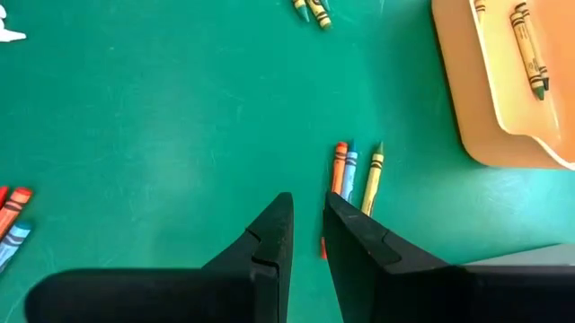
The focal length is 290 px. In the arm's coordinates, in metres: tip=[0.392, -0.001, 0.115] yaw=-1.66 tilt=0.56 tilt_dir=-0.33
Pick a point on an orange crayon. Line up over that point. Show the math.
Orange crayon: at (21, 196)
Going straight down, the gripper lands at: (276, 210)
Offset right in the picture ≈ -0.166 m
Offset up in the picture ≈ 0.007 m
Picture right, in the arm's axes = (cos(yaw), sin(yaw)) = (cos(-1.66), sin(-1.66)) = (-0.089, -0.996)
Picture up, in the arm's axes = (-sin(yaw), cos(yaw)) = (0.996, -0.089)
Move = offset right × picture right + offset up × picture up = -0.166 × (-0.089, -0.996) + 0.007 × (0.996, -0.089) = (0.022, 0.165) m
Target = tip + move = (0.392, -0.001) + (0.022, 0.165) = (0.414, 0.164) m
Distance to move = √(0.022² + 0.165²) = 0.166 m
Lined up to begin with (within 0.02 m)? 0.166 ≥ 0.02, so no
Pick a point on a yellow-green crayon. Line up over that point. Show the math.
Yellow-green crayon: at (517, 22)
Going straight down, the gripper lands at: (276, 210)
Offset right in the picture ≈ 0.240 m
Offset up in the picture ≈ 0.184 m
Picture right, in the arm's axes = (cos(yaw), sin(yaw)) = (cos(-1.66), sin(-1.66)) = (-0.089, -0.996)
Picture up, in the arm's axes = (-sin(yaw), cos(yaw)) = (0.996, -0.089)
Move = offset right × picture right + offset up × picture up = 0.240 × (-0.089, -0.996) + 0.184 × (0.996, -0.089) = (0.162, -0.255) m
Target = tip + move = (0.392, -0.001) + (0.162, -0.255) = (0.554, -0.256) m
Distance to move = √(0.162² + (-0.255)²) = 0.302 m
Lined up to begin with (within 0.02 m)? 0.302 ≥ 0.02, so no
